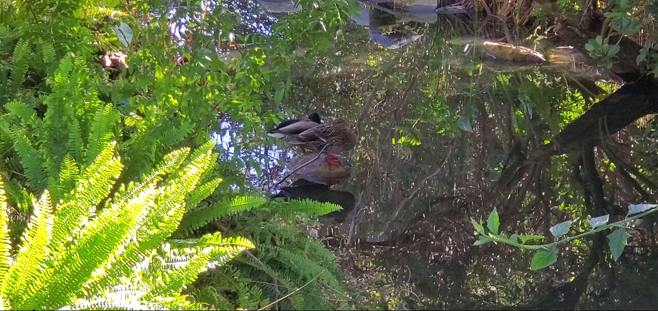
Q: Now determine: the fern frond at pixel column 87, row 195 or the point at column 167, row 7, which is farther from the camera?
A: The point at column 167, row 7 sits farther back.
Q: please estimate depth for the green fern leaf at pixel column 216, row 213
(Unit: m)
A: I'd say 2.62 m.
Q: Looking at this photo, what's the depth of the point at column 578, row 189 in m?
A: Maybe 2.91 m.
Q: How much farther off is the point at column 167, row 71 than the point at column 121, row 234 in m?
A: The point at column 167, row 71 is farther by 0.72 m.
